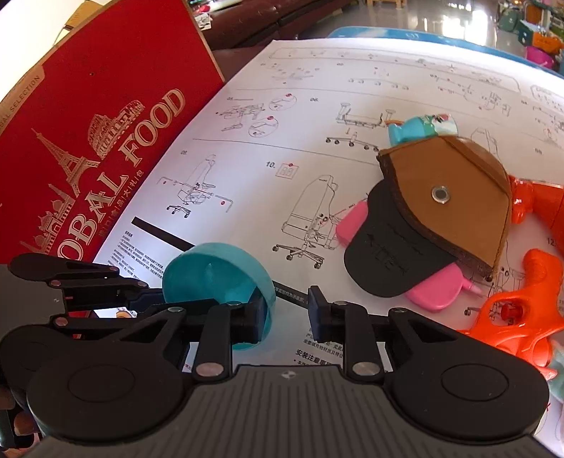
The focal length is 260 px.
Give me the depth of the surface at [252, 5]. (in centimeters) Roughly 106.8 centimeters from the viewpoint.
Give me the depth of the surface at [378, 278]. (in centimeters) Roughly 15.2 centimeters from the viewpoint.
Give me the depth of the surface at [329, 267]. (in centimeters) Roughly 18.5 centimeters from the viewpoint.
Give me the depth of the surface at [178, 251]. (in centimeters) Roughly 23.2 centimeters from the viewpoint.
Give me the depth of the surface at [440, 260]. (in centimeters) Roughly 14.3 centimeters from the viewpoint.
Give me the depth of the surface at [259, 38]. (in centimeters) Roughly 112.9 centimeters from the viewpoint.
